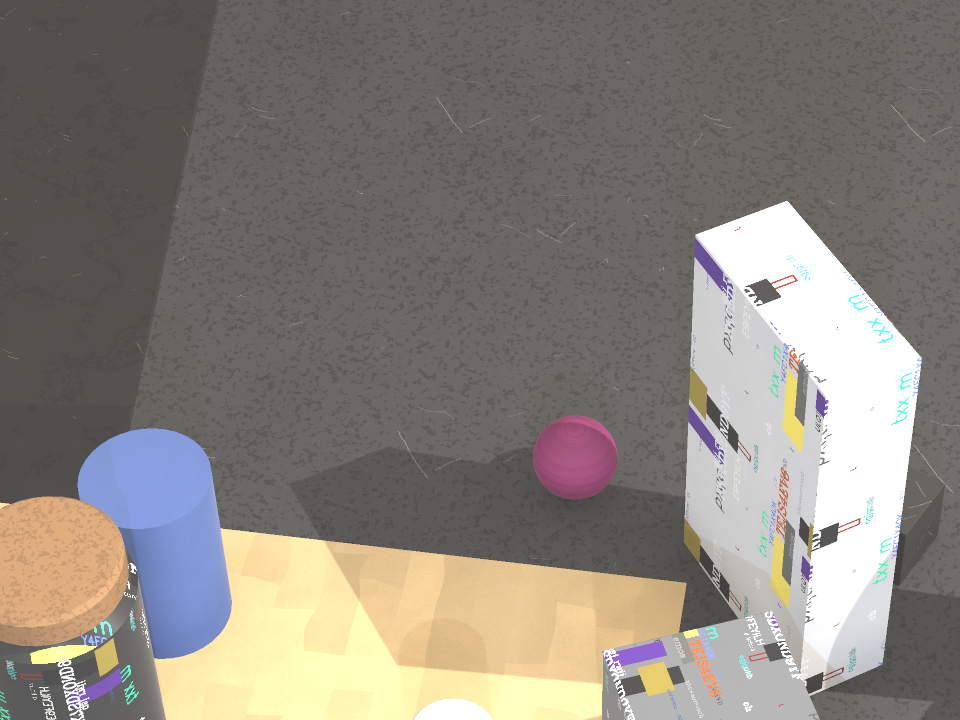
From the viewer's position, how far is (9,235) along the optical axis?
2.46m

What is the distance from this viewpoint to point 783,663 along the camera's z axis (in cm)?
99.8

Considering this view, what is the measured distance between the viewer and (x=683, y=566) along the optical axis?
1.13 m

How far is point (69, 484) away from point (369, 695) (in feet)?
3.94

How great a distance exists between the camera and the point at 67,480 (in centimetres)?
225.1

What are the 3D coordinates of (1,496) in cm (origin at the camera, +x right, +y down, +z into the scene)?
(-40.5, 11.5, 224.1)

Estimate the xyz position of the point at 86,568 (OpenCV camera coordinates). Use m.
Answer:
(-0.142, 0.075, 0.958)

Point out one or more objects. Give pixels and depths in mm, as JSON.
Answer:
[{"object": "ball", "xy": [575, 457], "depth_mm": 1131}]

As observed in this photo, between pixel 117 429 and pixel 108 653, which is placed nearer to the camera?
pixel 108 653

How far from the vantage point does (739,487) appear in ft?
3.46

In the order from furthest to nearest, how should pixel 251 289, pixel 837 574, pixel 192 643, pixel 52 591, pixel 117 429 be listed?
pixel 117 429, pixel 251 289, pixel 192 643, pixel 837 574, pixel 52 591

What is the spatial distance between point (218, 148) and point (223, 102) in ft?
0.12

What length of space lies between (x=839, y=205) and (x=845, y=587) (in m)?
0.30

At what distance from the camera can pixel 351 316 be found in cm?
123.9

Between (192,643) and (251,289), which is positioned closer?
(192,643)

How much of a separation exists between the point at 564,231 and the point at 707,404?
238 mm

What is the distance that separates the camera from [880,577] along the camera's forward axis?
104.3cm

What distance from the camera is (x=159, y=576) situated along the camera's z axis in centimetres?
106.4
